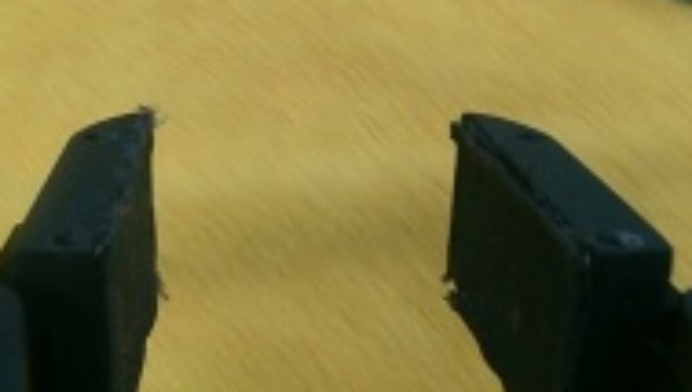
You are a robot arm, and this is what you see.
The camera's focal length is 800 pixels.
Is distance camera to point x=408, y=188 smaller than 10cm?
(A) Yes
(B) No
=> B
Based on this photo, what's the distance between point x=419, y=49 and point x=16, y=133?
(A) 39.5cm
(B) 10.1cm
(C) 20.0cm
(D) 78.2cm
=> B
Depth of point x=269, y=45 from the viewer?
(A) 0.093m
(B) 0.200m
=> B
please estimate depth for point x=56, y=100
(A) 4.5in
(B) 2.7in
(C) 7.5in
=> C
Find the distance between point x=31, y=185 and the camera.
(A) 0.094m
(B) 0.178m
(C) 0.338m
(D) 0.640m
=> B
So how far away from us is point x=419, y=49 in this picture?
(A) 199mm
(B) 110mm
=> A
